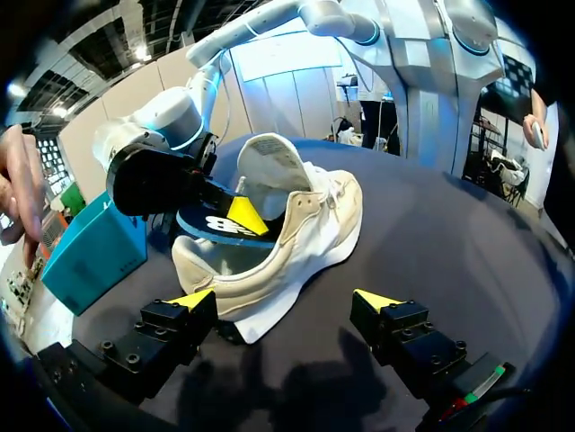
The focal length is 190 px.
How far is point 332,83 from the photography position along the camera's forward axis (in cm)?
238.6

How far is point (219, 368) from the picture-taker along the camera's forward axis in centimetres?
14.9

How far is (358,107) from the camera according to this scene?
7.694 feet

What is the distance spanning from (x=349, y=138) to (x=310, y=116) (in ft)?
2.202

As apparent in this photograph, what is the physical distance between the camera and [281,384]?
13.0 centimetres

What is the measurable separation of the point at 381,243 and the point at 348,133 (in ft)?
8.213

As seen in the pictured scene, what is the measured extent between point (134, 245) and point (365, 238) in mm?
416

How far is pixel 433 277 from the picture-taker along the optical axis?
175 mm

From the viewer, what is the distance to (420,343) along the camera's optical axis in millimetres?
46

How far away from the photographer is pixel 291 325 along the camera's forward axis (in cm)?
18.1

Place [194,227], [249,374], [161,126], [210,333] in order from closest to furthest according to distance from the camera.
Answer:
[194,227] < [249,374] < [210,333] < [161,126]

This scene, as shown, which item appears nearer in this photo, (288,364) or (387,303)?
(387,303)

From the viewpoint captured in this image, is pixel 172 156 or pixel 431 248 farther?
pixel 431 248

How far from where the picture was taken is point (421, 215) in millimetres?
258

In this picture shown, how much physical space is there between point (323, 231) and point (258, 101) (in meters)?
2.273

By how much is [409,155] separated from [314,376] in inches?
34.81

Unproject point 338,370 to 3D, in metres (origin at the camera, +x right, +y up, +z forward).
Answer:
(0.049, -0.140, 0.132)

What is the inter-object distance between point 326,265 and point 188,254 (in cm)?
15.6

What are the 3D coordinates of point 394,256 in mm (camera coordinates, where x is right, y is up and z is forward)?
(143, -46, 217)

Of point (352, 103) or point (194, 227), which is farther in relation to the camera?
point (352, 103)

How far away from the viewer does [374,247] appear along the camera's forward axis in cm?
23.7

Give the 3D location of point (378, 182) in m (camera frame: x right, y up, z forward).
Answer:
(0.194, 0.080, 0.357)

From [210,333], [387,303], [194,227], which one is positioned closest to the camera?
[387,303]
